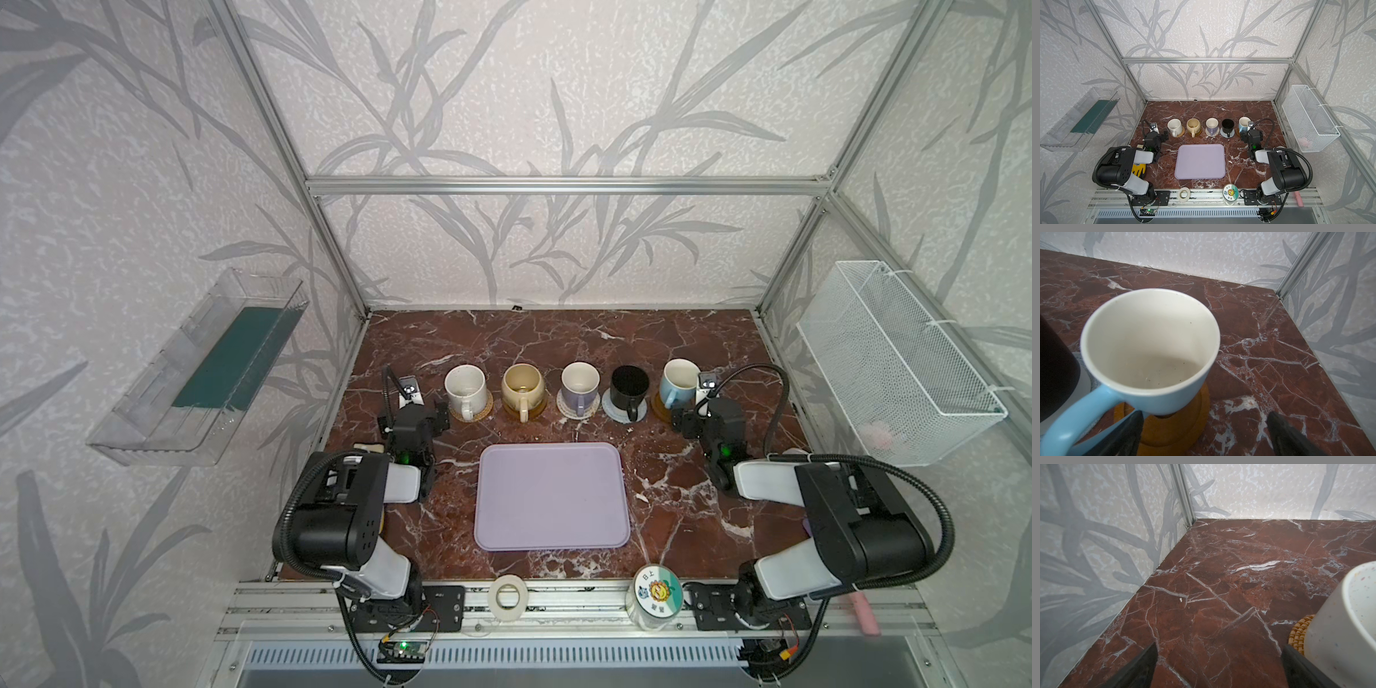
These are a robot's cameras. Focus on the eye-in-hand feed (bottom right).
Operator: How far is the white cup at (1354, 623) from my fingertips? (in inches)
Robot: approximately 3 in
